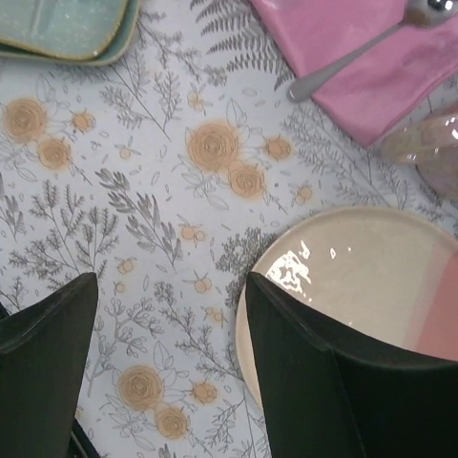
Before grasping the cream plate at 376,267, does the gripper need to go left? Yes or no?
No.
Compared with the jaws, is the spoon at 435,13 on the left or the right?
right
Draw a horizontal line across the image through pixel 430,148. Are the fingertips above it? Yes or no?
No.
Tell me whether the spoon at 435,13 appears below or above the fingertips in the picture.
Above.
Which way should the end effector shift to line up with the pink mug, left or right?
right
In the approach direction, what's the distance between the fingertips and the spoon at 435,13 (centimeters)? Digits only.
24.8
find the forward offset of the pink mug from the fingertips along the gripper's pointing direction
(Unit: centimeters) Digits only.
11.1
